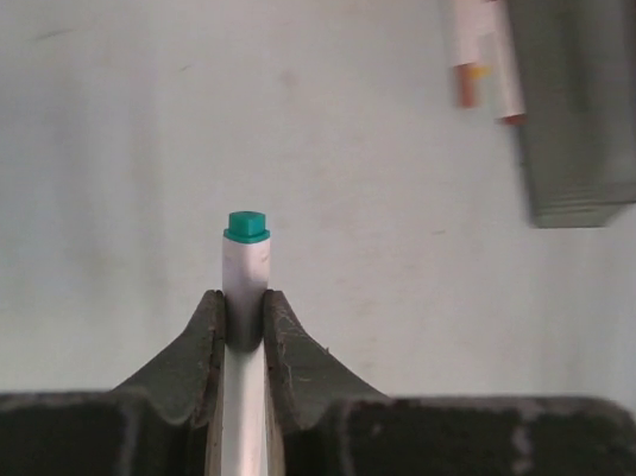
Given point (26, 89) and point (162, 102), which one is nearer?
point (26, 89)

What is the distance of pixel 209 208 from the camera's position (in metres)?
0.243

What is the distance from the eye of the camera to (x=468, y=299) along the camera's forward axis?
1.275 ft

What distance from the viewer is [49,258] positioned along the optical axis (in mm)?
192

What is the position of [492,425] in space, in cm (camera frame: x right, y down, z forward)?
(1.1, 1.2, 3.4)

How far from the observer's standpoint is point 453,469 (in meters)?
0.032

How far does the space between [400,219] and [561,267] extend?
229 mm

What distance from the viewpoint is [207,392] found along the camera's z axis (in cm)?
7.7

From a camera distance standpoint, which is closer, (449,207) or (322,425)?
(322,425)

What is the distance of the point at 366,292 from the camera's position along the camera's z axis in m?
0.315

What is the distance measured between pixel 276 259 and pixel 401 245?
10.2 centimetres

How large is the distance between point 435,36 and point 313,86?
0.430 feet

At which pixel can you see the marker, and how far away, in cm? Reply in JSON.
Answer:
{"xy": [247, 256], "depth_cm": 13.4}

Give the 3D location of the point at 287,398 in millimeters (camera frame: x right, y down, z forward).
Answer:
(-5, 23, 74)

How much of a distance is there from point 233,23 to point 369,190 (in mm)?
126

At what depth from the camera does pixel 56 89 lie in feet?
0.644

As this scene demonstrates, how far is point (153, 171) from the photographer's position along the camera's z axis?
0.224 meters

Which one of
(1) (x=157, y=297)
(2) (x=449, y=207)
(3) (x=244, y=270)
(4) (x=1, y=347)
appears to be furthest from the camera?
(2) (x=449, y=207)
